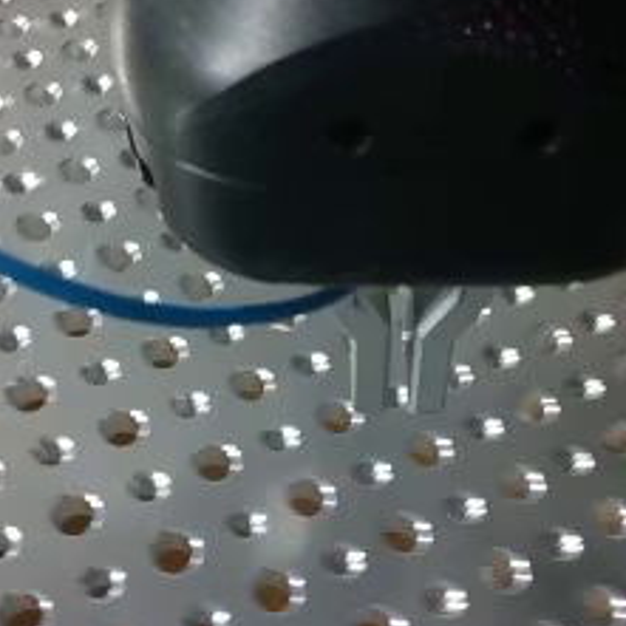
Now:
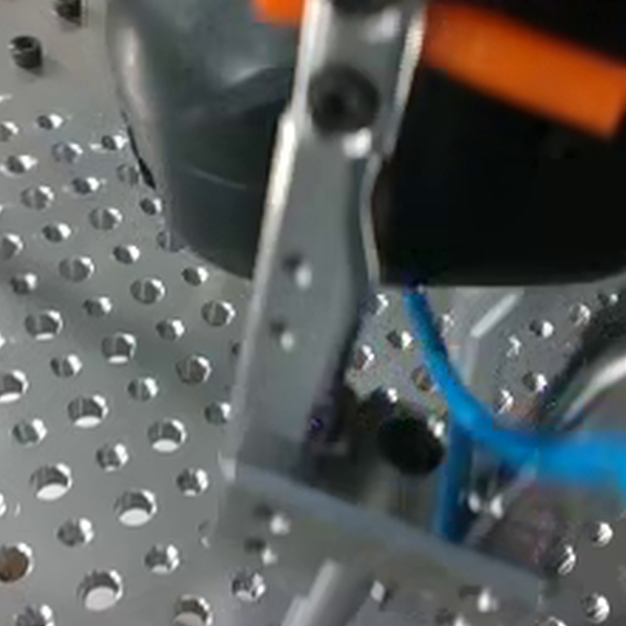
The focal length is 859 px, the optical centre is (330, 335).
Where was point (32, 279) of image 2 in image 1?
out of view
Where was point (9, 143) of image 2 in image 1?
out of view
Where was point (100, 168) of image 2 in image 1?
out of view
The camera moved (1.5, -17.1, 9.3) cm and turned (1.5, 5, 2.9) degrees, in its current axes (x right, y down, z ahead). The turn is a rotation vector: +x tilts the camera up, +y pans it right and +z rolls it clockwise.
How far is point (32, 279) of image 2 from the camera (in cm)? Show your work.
Match in image 1: out of view, so can't triangulate
Depth by eye: about 23.0 cm
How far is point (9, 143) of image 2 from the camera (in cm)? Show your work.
Match in image 1: out of view, so can't triangulate
Depth by eye: about 25.6 cm
